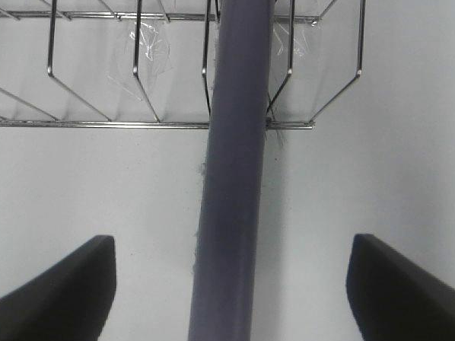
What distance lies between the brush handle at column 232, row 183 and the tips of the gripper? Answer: 2.4 inches from the fingertips.
